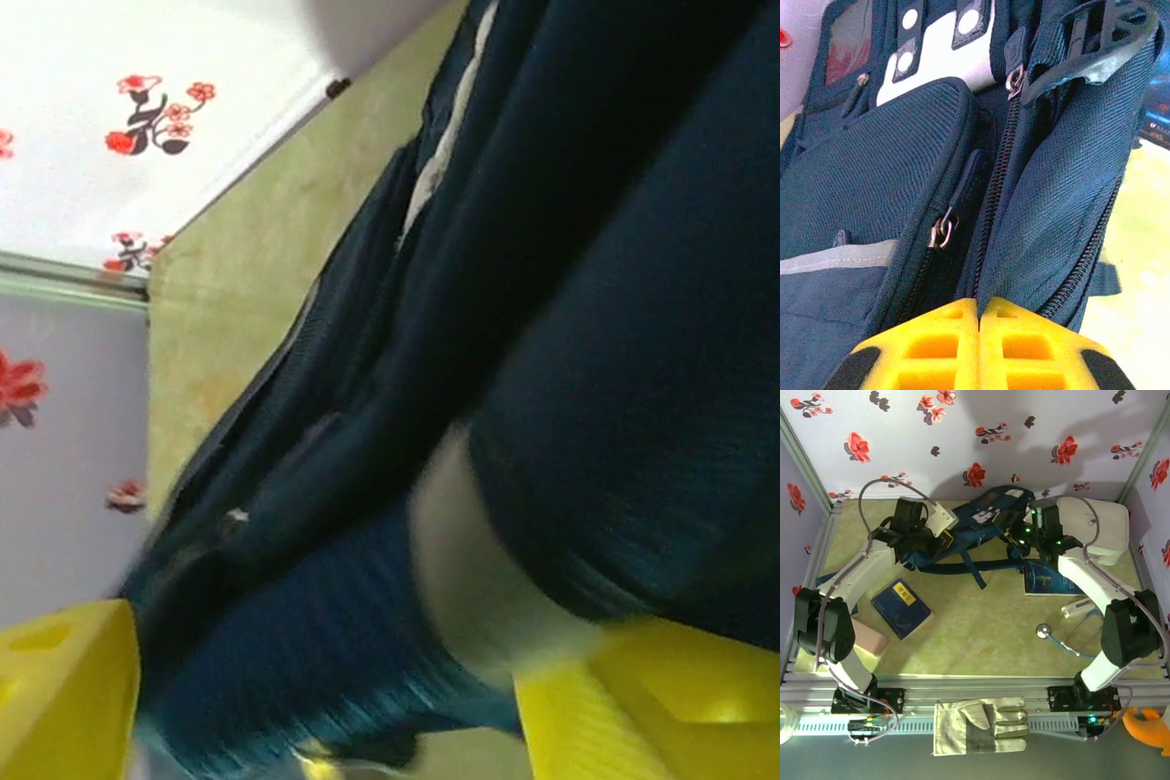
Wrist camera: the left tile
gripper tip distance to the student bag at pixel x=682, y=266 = 61mm
